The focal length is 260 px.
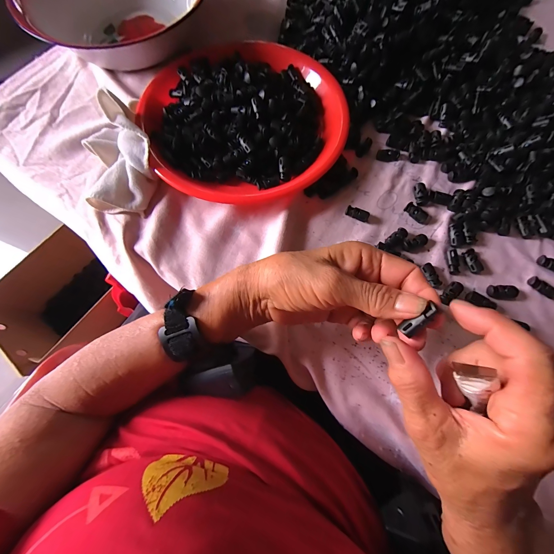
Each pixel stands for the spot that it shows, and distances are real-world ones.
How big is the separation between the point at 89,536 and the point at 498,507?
0.225 m

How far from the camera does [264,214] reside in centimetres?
31.5

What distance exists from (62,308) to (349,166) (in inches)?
36.05

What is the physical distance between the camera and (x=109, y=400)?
0.224 metres

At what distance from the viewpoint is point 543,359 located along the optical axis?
128 millimetres

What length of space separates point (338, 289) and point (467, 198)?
0.836 ft

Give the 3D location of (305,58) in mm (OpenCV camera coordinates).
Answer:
(39, -296, 353)

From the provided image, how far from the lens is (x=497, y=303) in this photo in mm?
282

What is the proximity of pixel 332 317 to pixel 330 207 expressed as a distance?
0.150 meters

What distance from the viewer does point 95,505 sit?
0.478 ft

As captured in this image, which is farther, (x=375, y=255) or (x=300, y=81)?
(x=300, y=81)

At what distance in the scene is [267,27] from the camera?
15.90 inches

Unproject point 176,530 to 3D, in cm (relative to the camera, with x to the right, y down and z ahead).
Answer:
(-5.3, 13.3, 13.7)

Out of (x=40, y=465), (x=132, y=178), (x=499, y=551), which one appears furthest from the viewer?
(x=132, y=178)

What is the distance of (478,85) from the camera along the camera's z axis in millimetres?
343

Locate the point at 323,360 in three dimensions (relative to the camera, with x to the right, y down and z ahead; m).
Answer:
(0.047, 0.085, 0.266)

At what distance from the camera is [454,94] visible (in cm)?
34.7

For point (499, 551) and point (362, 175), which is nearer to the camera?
point (499, 551)

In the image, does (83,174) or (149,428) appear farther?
(83,174)

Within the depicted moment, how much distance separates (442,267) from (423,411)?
0.193 metres

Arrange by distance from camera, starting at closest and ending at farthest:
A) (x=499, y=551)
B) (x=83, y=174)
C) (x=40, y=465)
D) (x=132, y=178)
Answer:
(x=499, y=551) → (x=40, y=465) → (x=132, y=178) → (x=83, y=174)

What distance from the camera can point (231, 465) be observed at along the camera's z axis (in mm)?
197

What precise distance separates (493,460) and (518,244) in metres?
0.270
